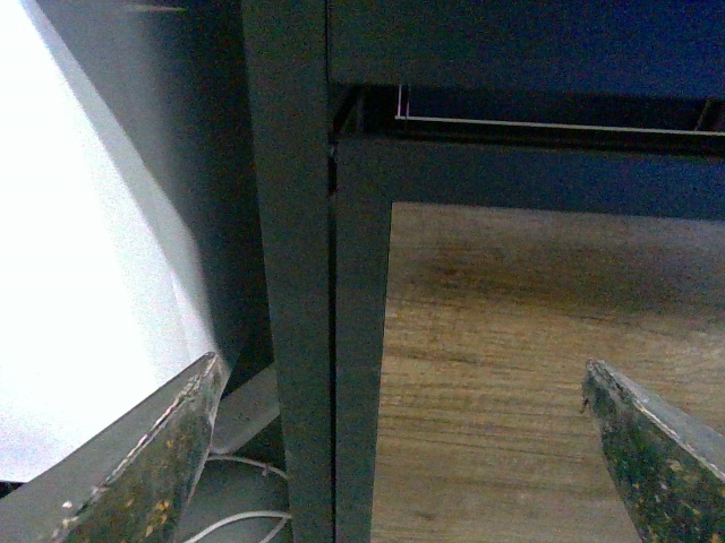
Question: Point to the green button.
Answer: This image doesn't seem to have a green button in it.

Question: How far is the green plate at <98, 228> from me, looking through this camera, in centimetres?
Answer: I'd need a view that shows the green plate, and this one doesn't.

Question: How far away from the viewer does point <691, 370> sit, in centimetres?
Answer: about 27.8 cm

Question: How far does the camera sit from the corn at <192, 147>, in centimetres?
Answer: The camera can't see the corn from here.

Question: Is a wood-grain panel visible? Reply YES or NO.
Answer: YES

